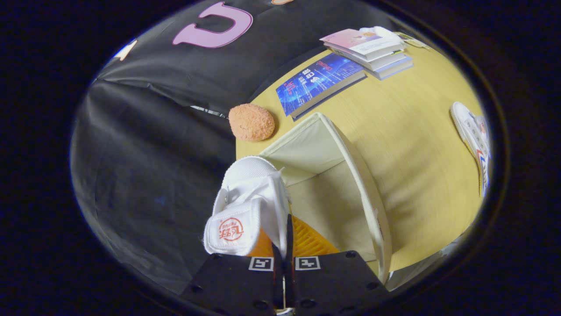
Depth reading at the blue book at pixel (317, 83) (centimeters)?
34.2 centimetres

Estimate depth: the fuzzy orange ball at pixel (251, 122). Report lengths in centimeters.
42.3 centimetres

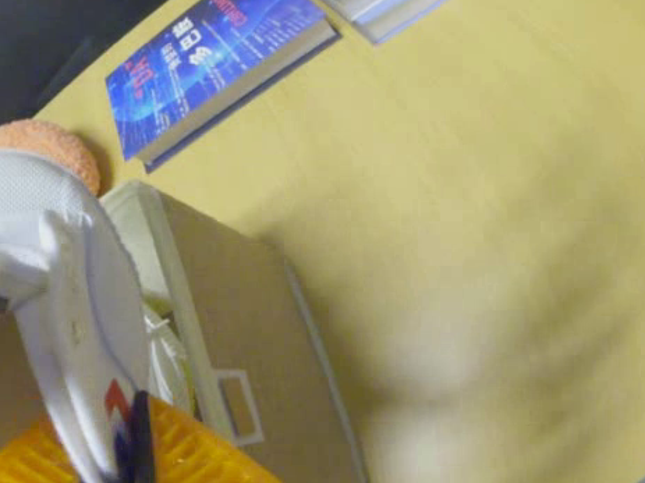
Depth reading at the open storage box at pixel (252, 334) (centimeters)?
23.9 centimetres

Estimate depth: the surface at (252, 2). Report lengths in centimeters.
44.9 centimetres

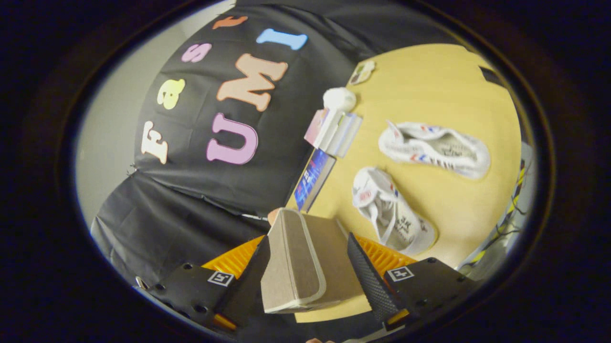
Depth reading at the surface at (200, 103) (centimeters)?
68.7 centimetres

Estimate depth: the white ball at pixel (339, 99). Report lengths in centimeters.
52.6 centimetres

